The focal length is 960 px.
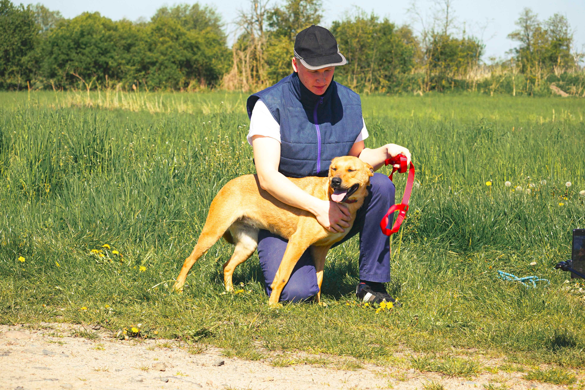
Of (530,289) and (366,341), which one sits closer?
(366,341)

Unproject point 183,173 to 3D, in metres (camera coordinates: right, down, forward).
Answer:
(-1.30, -0.26, 11.49)

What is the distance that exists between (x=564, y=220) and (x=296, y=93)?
3.59 metres

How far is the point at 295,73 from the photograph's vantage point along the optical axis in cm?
689

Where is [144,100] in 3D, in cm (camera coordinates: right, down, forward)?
(-448, -288, 2922)

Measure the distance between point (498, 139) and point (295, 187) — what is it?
10141mm

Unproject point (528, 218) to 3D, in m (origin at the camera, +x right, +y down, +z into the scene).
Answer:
(2.28, 0.22, 9.30)

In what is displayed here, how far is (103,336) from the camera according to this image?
6000mm

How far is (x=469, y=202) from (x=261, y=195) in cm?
334

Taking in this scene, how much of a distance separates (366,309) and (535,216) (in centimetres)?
315

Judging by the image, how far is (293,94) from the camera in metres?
6.84

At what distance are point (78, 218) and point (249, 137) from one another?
3039mm

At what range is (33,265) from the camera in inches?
311

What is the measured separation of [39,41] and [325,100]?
64.3 meters

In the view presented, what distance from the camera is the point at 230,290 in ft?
24.0

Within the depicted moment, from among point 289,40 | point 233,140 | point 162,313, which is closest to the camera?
point 162,313

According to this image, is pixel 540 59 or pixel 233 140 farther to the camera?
pixel 540 59

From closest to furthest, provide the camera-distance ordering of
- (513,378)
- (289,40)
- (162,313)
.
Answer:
1. (513,378)
2. (162,313)
3. (289,40)

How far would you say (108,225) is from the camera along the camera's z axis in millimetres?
9086

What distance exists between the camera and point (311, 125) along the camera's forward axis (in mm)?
6809

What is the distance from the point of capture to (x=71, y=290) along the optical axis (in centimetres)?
718

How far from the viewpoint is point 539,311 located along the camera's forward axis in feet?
22.4

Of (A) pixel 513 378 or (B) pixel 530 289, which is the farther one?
(B) pixel 530 289
